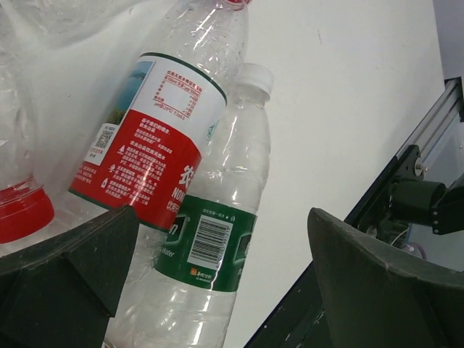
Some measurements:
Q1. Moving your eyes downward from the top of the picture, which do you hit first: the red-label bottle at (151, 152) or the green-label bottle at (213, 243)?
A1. the red-label bottle

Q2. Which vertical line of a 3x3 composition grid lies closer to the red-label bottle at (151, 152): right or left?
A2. left

